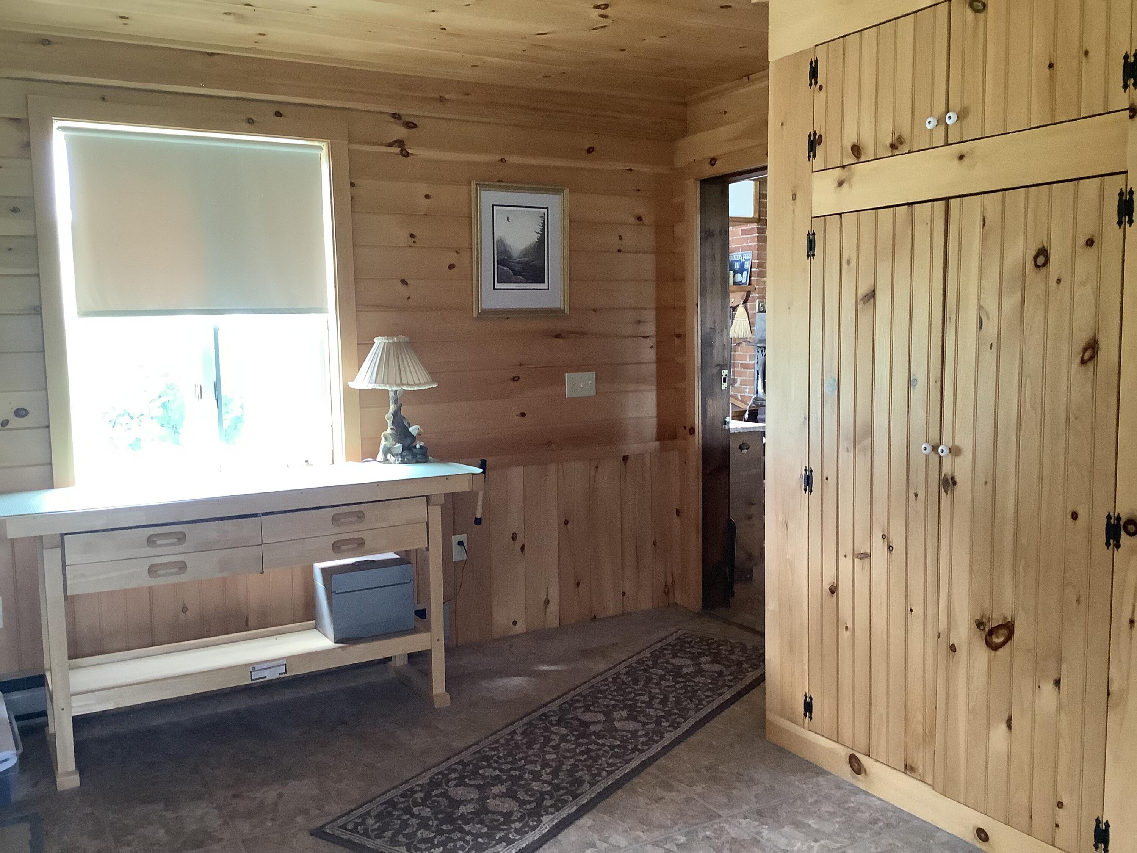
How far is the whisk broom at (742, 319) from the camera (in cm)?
827.0
